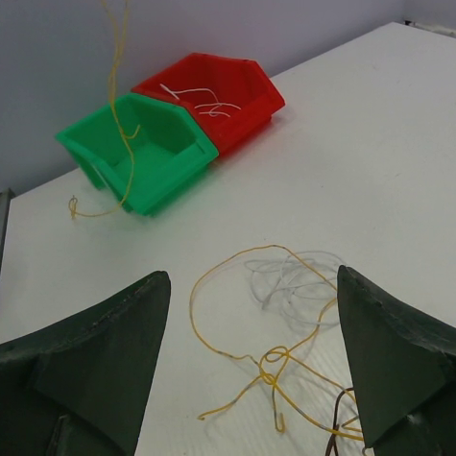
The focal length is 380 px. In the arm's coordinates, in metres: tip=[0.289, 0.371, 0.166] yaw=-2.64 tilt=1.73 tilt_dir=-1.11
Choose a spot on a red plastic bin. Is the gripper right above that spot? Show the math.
Red plastic bin: at (239, 82)
Going straight down, the gripper lands at: (310, 426)
Offset right in the image ≈ -0.046 m
Offset up in the image ≈ 0.427 m
Image right, in the arm's axes = (cos(yaw), sin(yaw)) = (cos(-2.64), sin(-2.64)) = (-0.877, -0.481)
Image up, in the arm's axes = (-sin(yaw), cos(yaw)) = (0.481, -0.877)
Move = offset right * image right + offset up * image up = -0.046 * (-0.877, -0.481) + 0.427 * (0.481, -0.877) = (0.246, -0.352) m
Target = tip + move = (0.289, 0.371) + (0.246, -0.352) = (0.535, 0.019) m
Distance to move = sqrt(0.246^2 + (-0.352)^2) = 0.429 m
Lined up (within 0.02 m)? 0.429 >= 0.02, so no
